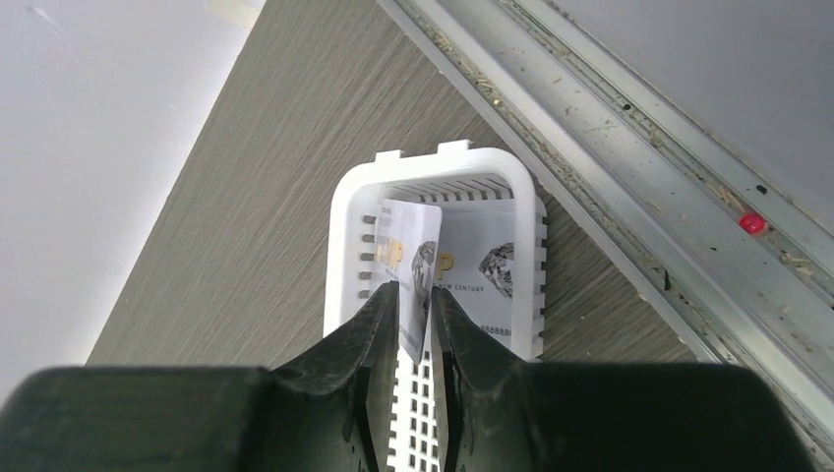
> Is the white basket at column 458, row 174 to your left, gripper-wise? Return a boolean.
false
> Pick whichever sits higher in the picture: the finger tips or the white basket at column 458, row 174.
the white basket at column 458, row 174
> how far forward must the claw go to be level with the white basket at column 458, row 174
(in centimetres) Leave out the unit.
4.7
